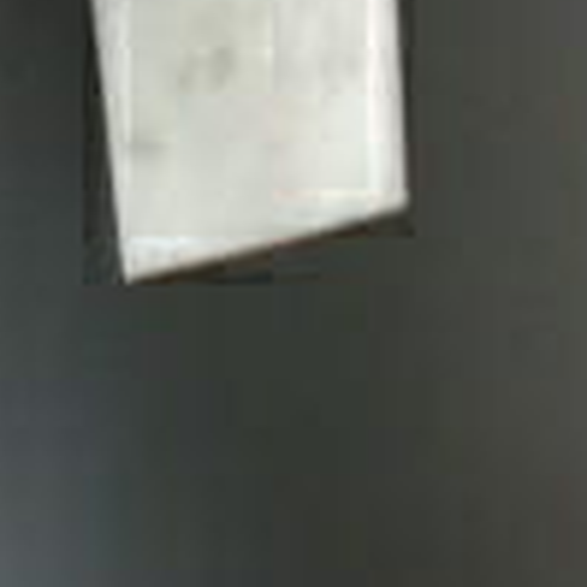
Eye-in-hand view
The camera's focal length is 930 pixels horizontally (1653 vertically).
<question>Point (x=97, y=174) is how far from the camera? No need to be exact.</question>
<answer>Roughly 13 centimeters</answer>
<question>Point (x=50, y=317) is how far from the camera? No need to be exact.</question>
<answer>Roughly 13 centimeters</answer>
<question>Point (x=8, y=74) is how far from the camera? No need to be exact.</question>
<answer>Roughly 12 centimeters</answer>
